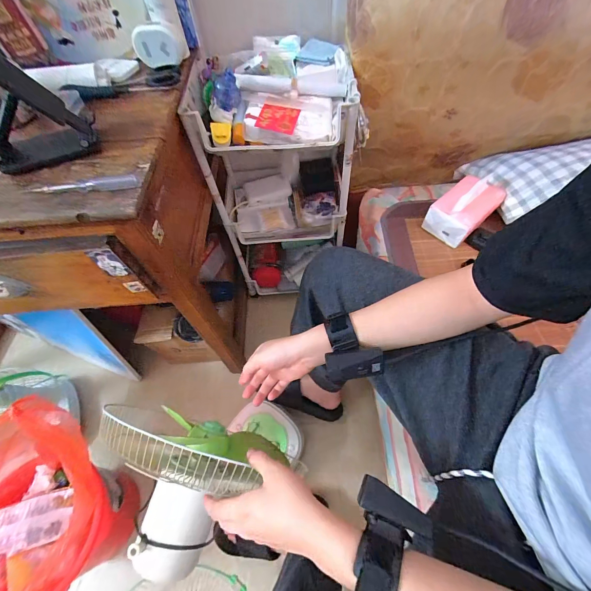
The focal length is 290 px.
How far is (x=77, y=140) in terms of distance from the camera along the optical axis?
1.147ft

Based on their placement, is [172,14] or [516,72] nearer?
[172,14]

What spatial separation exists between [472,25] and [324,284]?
1.611ft

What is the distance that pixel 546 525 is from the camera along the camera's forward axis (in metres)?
0.245

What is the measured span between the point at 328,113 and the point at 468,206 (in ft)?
1.152

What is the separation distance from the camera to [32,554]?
0.521 meters

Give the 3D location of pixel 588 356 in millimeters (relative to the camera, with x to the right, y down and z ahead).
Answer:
(210, 43, 205)

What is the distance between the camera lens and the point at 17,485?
0.611 metres

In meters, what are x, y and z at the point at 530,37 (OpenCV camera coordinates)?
(0.397, -0.436, 0.484)

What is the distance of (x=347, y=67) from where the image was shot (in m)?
0.524

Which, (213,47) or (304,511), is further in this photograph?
(213,47)

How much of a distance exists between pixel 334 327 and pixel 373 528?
0.697ft

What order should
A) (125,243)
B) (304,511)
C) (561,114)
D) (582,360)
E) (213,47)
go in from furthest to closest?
(213,47) → (561,114) → (125,243) → (304,511) → (582,360)

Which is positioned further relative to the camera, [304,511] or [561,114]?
[561,114]

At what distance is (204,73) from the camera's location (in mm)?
531

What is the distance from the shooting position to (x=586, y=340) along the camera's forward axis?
0.211 meters

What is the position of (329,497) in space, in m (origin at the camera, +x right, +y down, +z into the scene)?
(0.084, 0.495, 0.702)

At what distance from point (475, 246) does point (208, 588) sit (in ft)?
3.105

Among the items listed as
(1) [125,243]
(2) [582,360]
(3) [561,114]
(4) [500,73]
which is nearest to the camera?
(2) [582,360]

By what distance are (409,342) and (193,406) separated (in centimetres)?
78.6

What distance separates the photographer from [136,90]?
438 millimetres

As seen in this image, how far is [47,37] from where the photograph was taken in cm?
46.7

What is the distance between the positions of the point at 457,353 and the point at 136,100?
0.585 metres
